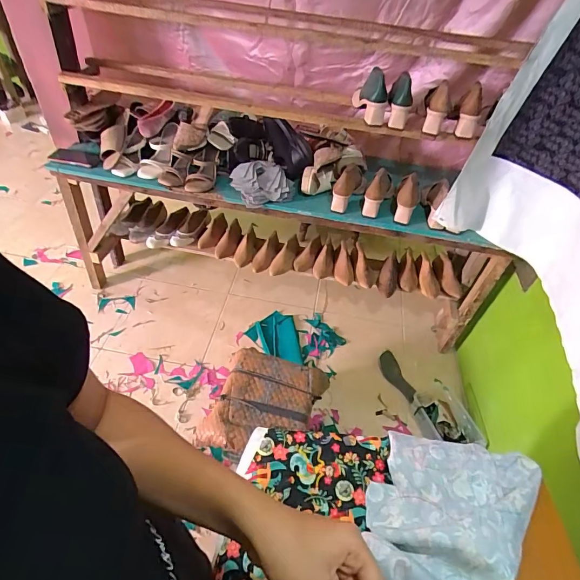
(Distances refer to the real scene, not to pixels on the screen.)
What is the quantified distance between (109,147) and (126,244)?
0.686 m

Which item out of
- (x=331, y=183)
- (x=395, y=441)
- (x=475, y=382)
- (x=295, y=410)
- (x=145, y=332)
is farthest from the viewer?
(x=145, y=332)

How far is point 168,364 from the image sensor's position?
1516 mm

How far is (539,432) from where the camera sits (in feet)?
3.598

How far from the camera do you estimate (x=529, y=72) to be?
97.7 centimetres

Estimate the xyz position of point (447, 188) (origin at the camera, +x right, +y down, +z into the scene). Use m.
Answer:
(0.465, -0.300, 1.136)

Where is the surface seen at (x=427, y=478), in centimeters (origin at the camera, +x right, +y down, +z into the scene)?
(20.3, 27.8, 57.0)

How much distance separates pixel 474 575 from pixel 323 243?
132.8 centimetres

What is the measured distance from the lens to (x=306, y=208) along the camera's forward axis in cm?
124.7

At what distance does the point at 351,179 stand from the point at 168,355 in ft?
3.192

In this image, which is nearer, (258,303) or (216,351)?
(216,351)

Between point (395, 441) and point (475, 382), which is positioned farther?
point (475, 382)

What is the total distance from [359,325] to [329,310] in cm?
15.6

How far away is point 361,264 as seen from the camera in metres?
1.662

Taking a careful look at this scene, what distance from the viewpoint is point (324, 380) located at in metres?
1.236

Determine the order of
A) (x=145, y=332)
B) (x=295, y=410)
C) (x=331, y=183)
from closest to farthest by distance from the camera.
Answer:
(x=295, y=410) < (x=331, y=183) < (x=145, y=332)

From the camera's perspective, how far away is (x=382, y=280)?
64.55 inches

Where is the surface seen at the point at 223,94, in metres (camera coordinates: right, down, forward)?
(-0.235, -0.690, 1.361)

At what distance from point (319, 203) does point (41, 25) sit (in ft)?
3.241

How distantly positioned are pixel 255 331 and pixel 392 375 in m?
0.594

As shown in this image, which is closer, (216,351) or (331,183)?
(331,183)

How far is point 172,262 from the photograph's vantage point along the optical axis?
1947mm

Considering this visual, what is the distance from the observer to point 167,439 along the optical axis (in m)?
0.347
